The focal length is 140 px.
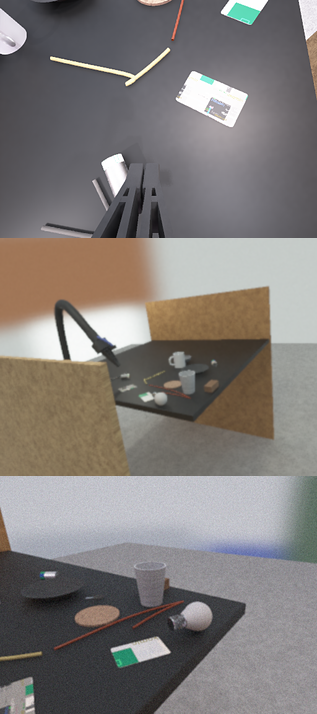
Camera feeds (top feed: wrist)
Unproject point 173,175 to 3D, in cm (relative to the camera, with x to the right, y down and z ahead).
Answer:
(1.9, 7.3, 18.4)

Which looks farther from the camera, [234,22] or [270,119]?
[234,22]

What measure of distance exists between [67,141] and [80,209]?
0.313 feet

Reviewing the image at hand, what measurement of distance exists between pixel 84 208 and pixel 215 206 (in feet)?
0.540

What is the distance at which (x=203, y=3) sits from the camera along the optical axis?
25.2 cm

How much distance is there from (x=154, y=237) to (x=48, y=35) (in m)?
0.377

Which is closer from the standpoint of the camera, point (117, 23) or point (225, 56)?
point (225, 56)

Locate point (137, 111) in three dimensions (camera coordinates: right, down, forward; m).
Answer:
(-0.031, -0.011, 0.213)

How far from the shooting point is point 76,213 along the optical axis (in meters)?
0.185

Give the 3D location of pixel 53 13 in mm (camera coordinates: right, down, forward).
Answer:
(-210, -211, 288)

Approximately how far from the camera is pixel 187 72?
22.0 cm

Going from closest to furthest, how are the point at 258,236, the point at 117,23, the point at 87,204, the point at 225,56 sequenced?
the point at 258,236 < the point at 87,204 < the point at 225,56 < the point at 117,23

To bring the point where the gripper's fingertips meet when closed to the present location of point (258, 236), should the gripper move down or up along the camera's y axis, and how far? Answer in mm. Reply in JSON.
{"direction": "down", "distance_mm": 91}

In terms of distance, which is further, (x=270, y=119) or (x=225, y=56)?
(x=225, y=56)

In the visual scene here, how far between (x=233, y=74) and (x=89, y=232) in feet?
0.939

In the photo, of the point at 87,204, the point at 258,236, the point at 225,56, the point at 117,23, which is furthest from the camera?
the point at 117,23

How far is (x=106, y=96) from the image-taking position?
22.5 cm

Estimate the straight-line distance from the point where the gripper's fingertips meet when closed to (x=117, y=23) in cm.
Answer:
27.6

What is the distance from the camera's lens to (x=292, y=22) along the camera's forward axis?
223 millimetres

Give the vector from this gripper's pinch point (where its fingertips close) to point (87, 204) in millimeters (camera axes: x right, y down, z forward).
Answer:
(-84, 74, 90)

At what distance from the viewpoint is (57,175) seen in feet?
0.661

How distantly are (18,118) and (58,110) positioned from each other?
0.068 meters

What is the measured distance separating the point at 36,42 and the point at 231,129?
1.228ft

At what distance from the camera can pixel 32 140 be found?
220 millimetres

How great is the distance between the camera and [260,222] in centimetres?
16.2

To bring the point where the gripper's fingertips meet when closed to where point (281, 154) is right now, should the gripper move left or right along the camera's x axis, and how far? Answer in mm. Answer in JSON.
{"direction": "right", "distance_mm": 160}

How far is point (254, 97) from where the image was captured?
199mm
